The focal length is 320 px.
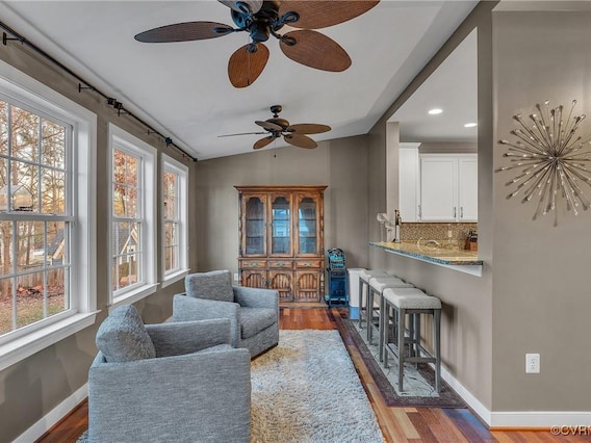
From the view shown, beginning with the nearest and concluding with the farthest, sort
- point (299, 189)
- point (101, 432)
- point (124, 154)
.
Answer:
point (101, 432)
point (124, 154)
point (299, 189)

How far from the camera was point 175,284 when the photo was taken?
14.7ft

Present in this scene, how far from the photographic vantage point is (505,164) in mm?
2141

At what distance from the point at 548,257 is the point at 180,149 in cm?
429

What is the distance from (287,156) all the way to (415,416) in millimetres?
4249

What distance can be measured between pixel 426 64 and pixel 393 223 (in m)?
1.94

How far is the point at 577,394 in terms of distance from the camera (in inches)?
85.1

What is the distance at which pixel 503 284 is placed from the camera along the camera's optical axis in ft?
7.04

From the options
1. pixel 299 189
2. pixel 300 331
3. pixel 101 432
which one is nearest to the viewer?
pixel 101 432

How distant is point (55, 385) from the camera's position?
6.82ft

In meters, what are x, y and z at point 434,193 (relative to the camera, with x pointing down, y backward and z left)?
(-0.41, -4.83, -2.03)

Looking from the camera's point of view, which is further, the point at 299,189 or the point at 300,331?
the point at 299,189

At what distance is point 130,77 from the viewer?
96.5 inches

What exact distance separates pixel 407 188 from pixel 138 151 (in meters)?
3.46

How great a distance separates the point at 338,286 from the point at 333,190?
162 centimetres

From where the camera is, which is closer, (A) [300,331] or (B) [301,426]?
(B) [301,426]

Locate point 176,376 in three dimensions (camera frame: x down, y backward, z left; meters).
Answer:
(0.82, -1.69, 0.63)

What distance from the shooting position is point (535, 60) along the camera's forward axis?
7.01 feet

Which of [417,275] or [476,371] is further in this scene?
[417,275]

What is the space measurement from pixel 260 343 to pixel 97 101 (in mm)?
2589

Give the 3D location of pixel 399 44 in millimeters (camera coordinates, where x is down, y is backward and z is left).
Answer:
(-1415, -2618, -822)

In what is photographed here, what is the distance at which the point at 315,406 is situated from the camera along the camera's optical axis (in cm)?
231

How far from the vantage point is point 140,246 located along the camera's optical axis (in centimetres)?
362
